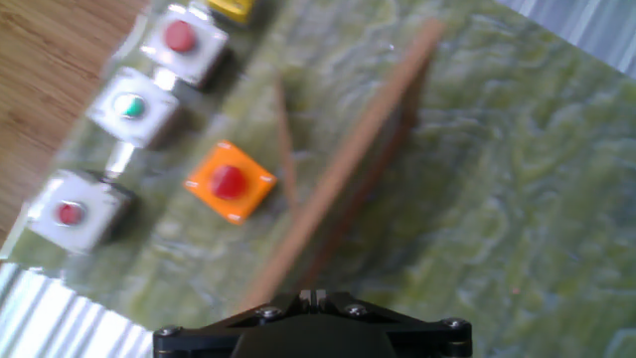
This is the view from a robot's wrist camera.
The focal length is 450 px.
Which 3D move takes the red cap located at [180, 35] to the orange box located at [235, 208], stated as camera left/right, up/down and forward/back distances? Right: 2.6 in, down: 7.8 in, back: 0.7 in.
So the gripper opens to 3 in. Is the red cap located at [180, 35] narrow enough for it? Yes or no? Yes.
